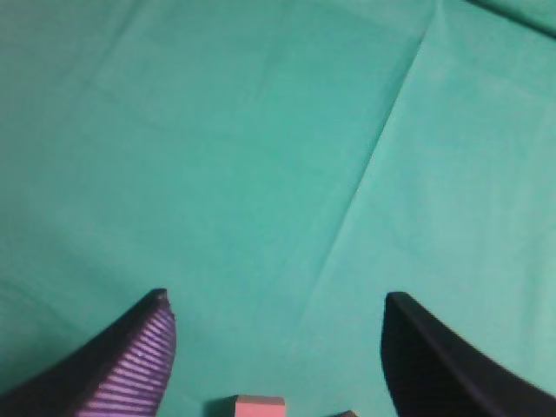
The camera is separated from the cloth at (373,166) by 14.0 inches.
Of the spot at pixel (74,312) and the spot at pixel (87,95), the lower depth value goes to the spot at pixel (74,312).
From the viewpoint of this photo, the spot at pixel (202,268) is 12.9 inches away.
The distance between the camera and the spot at pixel (533,285) comes out to 13.0 inches.
The spot at pixel (487,229) is at a depth of 13.5 inches.
The z-distance from the camera to the spot at pixel (336,150) is 14.1 inches.
Going straight from the cloth at (373,166) to the spot at pixel (533,285) covers 6.0 inches.
In camera coordinates, the spot at pixel (100,126) has a depth of 14.3 inches.
